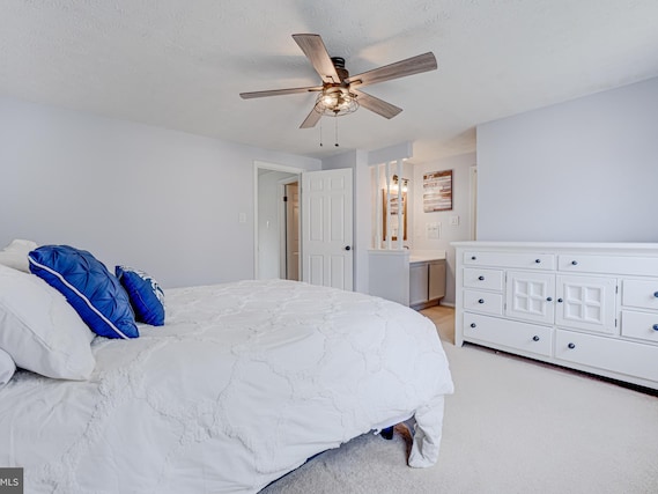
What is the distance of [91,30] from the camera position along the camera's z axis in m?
1.69

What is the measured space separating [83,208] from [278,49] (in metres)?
2.31

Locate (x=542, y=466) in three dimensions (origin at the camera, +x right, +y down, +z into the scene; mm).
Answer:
(977, 1009, 1494)

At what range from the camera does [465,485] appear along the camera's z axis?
1360mm

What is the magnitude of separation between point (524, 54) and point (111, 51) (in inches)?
103

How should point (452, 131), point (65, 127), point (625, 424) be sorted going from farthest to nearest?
point (452, 131) > point (65, 127) > point (625, 424)

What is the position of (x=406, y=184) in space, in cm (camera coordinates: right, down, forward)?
(123, -101, 514)

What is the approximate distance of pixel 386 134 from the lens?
3.64 meters

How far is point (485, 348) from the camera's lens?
311cm

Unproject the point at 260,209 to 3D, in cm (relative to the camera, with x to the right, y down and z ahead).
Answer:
(-124, -66, 556)

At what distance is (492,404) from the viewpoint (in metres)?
2.04

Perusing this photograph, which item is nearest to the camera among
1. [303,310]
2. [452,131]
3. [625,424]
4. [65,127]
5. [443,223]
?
[303,310]

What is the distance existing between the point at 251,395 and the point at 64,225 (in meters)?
2.82

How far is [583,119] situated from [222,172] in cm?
354

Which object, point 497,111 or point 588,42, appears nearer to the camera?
point 588,42

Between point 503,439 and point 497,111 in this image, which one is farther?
point 497,111

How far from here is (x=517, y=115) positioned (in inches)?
122

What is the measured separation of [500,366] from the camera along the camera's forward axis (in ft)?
8.72

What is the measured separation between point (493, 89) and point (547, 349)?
7.00ft

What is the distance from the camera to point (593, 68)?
91.1 inches

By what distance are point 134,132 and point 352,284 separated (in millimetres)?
3047

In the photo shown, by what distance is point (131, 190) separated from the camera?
3040 millimetres

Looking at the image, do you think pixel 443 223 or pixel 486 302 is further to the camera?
pixel 443 223
